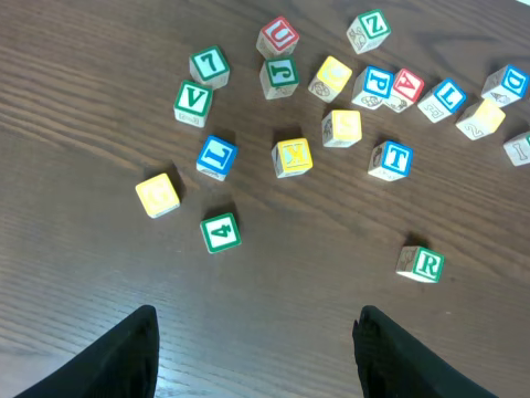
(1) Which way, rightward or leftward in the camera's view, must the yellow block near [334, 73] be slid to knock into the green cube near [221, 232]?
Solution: Leftward
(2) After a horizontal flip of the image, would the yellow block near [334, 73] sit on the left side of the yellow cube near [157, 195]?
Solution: Yes
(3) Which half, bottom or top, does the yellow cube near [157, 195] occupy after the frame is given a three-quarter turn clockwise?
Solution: Bottom
